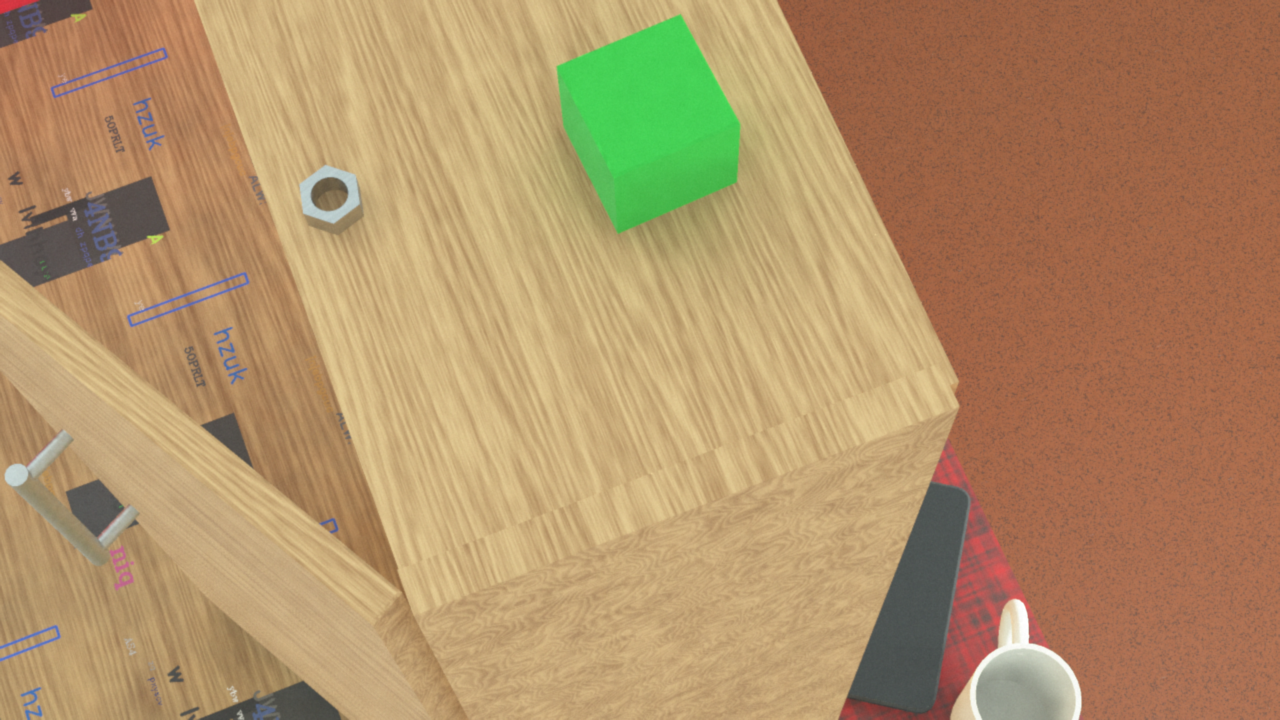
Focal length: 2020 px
I need to know if the nut at (325, 184) is closer than 0.3m to the camera.
A) Yes B) No
B

Need the farther of the mug at (1019, 679) and the block at (649, 123) from the camera.
A) the block B) the mug
B

camera to the point at (343, 489) distance pls
A) 1.96m B) 1.37m C) 2.80m D) 4.02m
B

